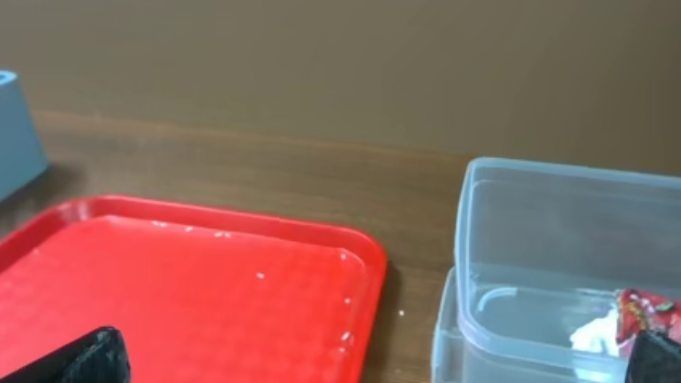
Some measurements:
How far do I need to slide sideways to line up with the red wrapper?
Right by 7.1 inches
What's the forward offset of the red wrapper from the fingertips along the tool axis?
~7.8 inches
